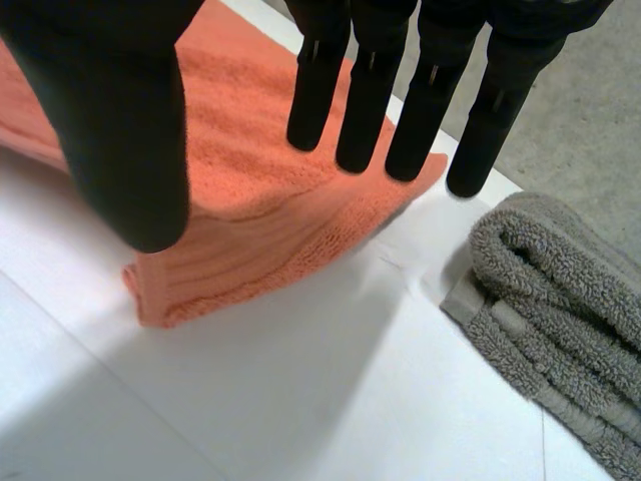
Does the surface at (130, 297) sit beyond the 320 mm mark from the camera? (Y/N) N
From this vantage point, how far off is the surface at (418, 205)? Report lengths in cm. 31.0 cm
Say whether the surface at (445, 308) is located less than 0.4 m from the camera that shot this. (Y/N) Y
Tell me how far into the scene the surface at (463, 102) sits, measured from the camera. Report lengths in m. 0.539 m
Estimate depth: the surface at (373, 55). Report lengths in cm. 14.2 cm
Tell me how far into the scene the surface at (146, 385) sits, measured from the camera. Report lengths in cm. 13.0 cm
